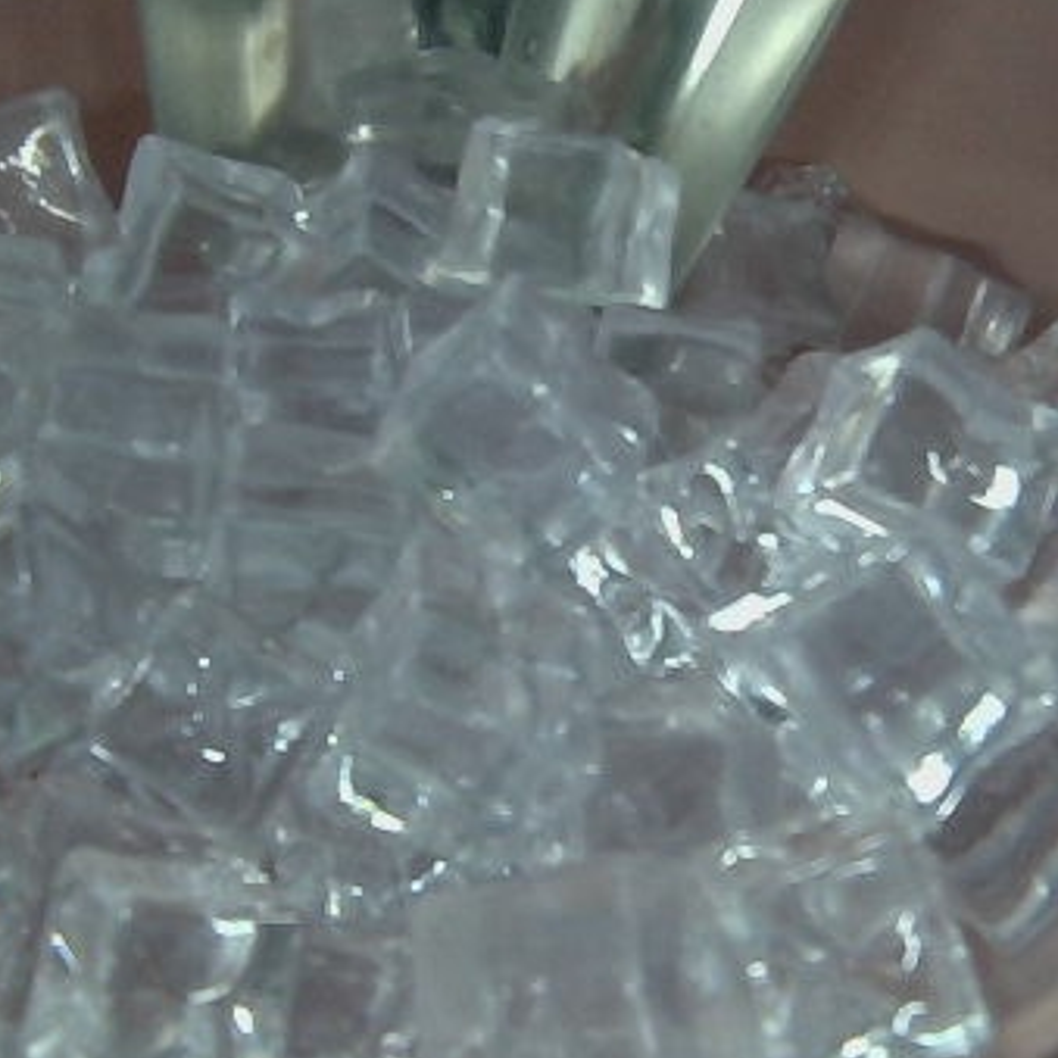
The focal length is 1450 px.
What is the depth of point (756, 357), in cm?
19.9
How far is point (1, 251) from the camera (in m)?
0.175
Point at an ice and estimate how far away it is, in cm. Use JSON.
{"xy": [600, 241], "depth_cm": 19.0}
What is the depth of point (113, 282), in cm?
17.7
